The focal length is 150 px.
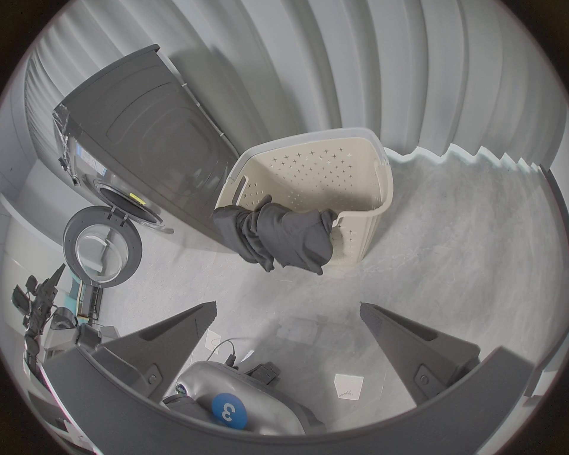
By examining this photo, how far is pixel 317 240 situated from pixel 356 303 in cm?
33.7

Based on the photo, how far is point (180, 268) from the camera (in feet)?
2.792

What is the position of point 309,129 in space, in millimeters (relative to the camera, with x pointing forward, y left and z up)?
(664, -116, 472)

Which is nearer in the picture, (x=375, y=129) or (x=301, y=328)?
(x=301, y=328)

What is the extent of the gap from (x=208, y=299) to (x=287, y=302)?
41.2 centimetres

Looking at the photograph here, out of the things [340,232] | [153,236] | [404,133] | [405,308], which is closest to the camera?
[340,232]

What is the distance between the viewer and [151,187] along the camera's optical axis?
333mm

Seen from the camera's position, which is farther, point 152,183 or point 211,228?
point 211,228

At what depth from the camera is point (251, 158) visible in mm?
455

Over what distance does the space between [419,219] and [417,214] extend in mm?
21

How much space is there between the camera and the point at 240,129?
2.190 feet

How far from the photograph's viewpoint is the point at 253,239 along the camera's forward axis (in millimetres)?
323

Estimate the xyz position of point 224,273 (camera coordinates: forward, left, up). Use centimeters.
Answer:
(70.2, 29.5, -22.7)

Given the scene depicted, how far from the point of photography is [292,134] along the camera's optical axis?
695mm

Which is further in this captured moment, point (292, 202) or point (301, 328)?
point (292, 202)

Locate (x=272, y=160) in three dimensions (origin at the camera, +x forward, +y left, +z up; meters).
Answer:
(0.466, 0.041, 0.211)

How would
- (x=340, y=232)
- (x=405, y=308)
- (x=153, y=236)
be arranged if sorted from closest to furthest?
(x=340, y=232) < (x=405, y=308) < (x=153, y=236)

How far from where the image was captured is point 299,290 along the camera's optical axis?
21.23 inches

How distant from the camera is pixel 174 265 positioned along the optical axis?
0.888 metres

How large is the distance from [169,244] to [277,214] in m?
1.145

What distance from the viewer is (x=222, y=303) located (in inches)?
24.81

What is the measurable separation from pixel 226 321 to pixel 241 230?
0.509 m

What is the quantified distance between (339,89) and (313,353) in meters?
0.981
